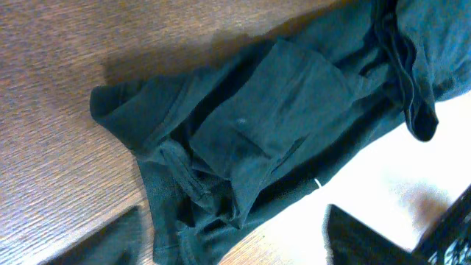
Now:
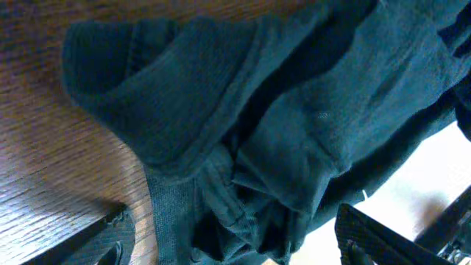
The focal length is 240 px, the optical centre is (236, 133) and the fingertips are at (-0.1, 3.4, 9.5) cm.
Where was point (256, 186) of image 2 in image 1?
[207, 170]
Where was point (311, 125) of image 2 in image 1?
[237, 128]
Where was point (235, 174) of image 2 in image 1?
[192, 163]
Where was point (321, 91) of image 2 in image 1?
[235, 106]
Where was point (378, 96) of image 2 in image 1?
[286, 104]
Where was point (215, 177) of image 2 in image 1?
[180, 165]
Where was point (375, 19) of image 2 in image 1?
[270, 59]
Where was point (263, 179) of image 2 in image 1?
[209, 164]
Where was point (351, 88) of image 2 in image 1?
[256, 102]
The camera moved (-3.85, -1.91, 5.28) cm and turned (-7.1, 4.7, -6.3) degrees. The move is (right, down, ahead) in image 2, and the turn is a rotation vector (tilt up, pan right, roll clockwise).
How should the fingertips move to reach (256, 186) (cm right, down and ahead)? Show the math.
Same point in image 1: (207, 170)
Lens distortion: small
With the camera's turn undone = (207, 170) rotated by (7.1, -4.7, 6.3) degrees = (185, 136)
Shift in x = 185 − 256 = -71 px
Pixels from centre = 185 − 236 = -51 px
Depth = (focal length × move right − pixels from centre × move ahead) ÷ shift = (240 × (-3.85) − (-51) × 5.28) ÷ (-71) = (-924 − (-269.28)) ÷ (-71) = -654.72 ÷ (-71) = 9.2 cm
Right of the camera = (x − centre x) × depth ÷ focal length = (256 − 236) × 9.2 ÷ 240 = 0.8 cm
Down from the camera = (y − centre y) × depth ÷ focal length = (186 − 133) × 9.2 ÷ 240 = 2.0 cm
From the fingertips = (right, down, depth) − fingertips = (0.8, 2.0, 9.2) − (-0.1, 3.4, 9.5) = (0.9, -1.4, -0.3) cm
Would the fingertips close on that exact spot? maybe
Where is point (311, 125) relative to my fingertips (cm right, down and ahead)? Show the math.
Same point in image 1: (237, 128)
Lens distortion: small
With the camera's turn undone = (237, 128) rotated by (7.1, -4.7, 6.3) degrees = (219, 97)
Shift in x = 219 − 311 = -92 px
Pixels from centre = 219 − 236 = -17 px
Depth = (focal length × move right − pixels from centre × move ahead) ÷ shift = (240 × (-3.85) − (-17) × 5.28) ÷ (-92) = (-924 − (-89.76)) ÷ (-92) = -834.24 ÷ (-92) = 9.1 cm
Right of the camera = (x − centre x) × depth ÷ focal length = (311 − 236) × 9.1 ÷ 240 = 2.8 cm
Down from the camera = (y − centre y) × depth ÷ focal length = (125 − 133) × 9.1 ÷ 240 = -0.3 cm
From the fingertips = (right, down, depth) − fingertips = (2.8, -0.3, 9.1) − (-0.1, 3.4, 9.5) = (2.9, -3.7, -0.4) cm
Would the fingertips close on that exact spot? no
